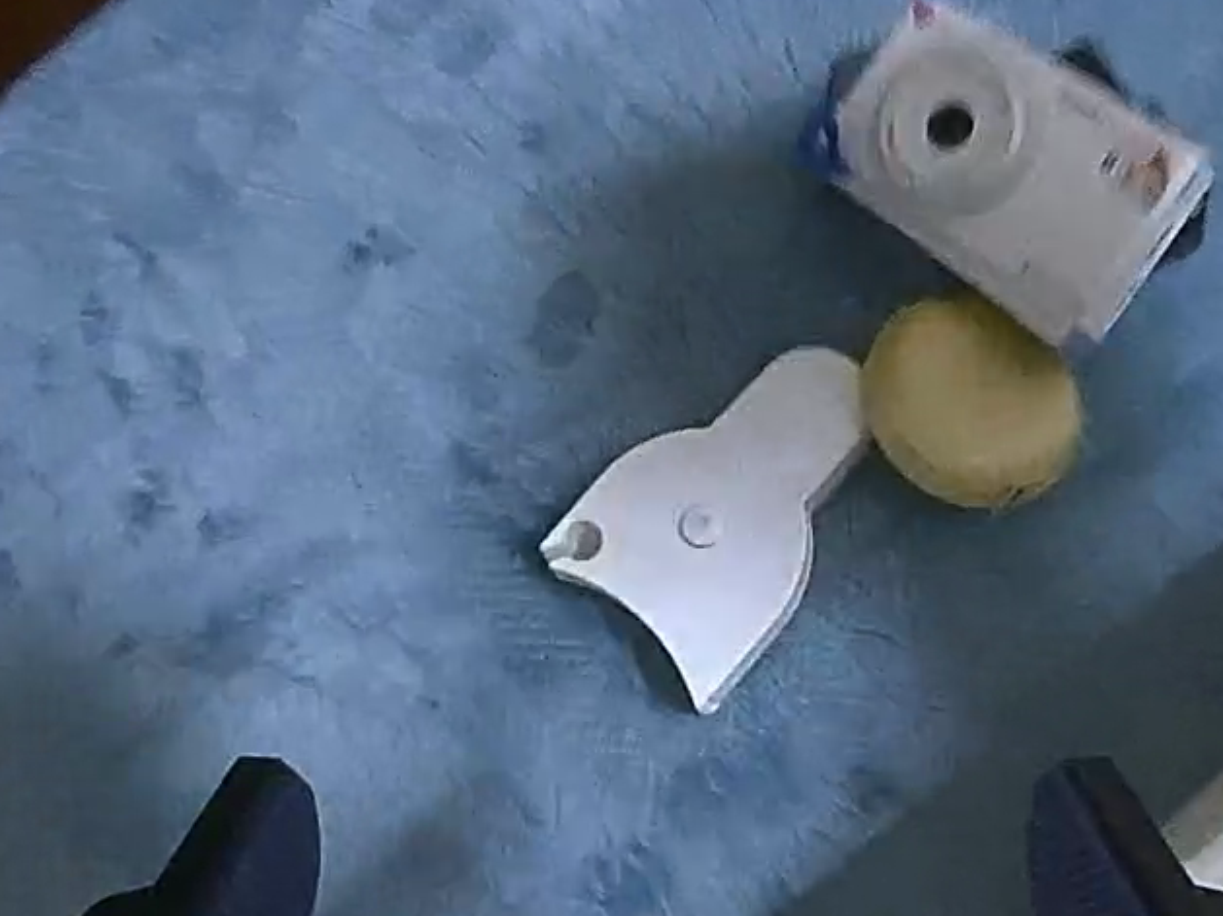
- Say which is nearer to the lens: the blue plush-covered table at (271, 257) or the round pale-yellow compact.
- the round pale-yellow compact
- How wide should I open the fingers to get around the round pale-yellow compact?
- about 5.3cm
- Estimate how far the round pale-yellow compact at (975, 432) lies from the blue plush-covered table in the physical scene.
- about 19.8cm
